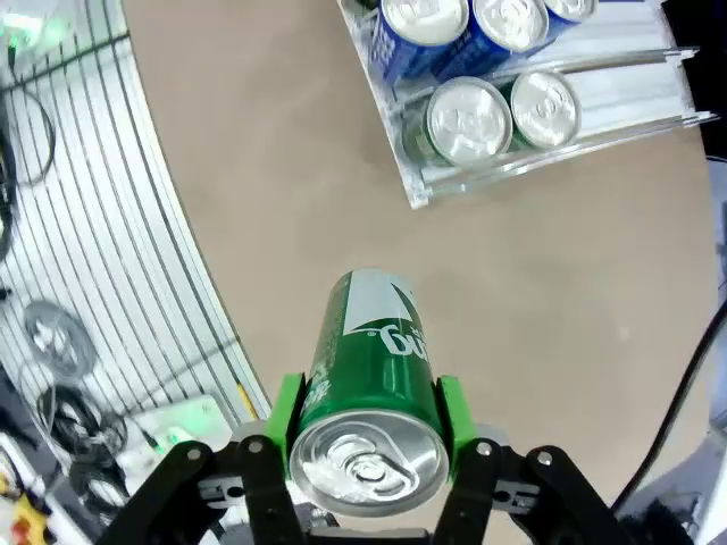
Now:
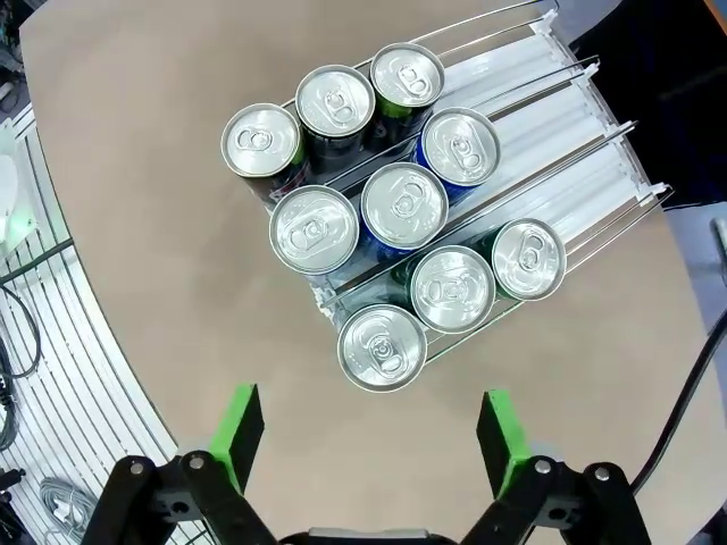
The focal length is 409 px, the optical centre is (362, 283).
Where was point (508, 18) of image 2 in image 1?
out of view
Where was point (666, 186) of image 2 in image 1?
[711, 115]
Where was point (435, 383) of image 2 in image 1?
[475, 221]
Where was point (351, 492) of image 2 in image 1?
hidden
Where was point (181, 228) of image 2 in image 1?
[250, 23]
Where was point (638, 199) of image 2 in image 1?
[682, 117]
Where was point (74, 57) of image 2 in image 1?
out of view
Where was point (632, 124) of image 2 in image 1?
[692, 51]
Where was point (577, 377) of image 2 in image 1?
[602, 258]
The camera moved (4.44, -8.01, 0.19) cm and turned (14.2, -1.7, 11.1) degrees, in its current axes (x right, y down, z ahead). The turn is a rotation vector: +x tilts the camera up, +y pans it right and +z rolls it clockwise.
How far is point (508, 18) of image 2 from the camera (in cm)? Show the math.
Match in image 1: out of view, so can't triangulate
Depth by eye ≈ 37.7 cm
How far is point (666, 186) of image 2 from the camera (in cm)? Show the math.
Match in image 1: (711, 115)
Lens distortion: too large to triangulate
Depth by eye ≈ 35.0 cm
